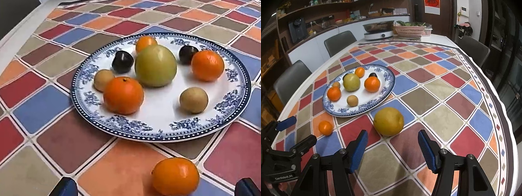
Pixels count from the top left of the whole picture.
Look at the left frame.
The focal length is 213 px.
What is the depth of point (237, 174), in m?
0.169
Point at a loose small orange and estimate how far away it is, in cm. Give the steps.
Pixel: (175, 176)
Opposite edges: (151, 177), (199, 177)
Span in the image = 199 − 151 = 48 px
Real span ≈ 3.5 cm
Depth = focal length × real span / span in the image = 213 × 3.5 / 48 = 15.5 cm
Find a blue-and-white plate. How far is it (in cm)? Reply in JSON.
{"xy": [228, 108], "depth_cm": 20.8}
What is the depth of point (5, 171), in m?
0.172
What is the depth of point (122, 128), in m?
0.192
